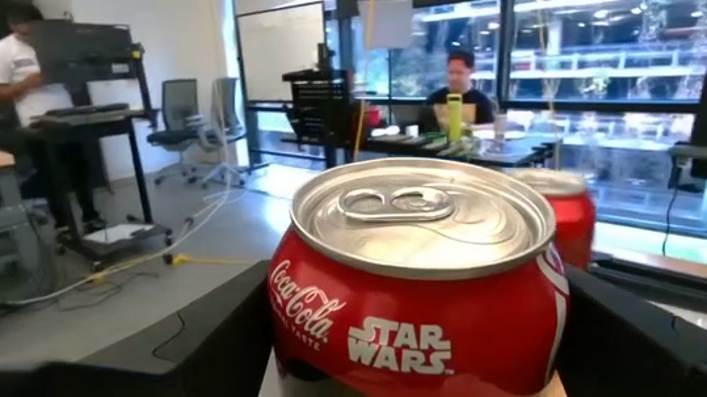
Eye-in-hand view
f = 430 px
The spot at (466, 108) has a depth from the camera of 257.7cm.
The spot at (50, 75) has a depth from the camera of 240.3cm.
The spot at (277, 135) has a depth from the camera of 445.2cm.
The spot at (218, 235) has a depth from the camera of 321.8cm.
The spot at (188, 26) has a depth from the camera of 415.6cm.
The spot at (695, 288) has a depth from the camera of 62.1cm.
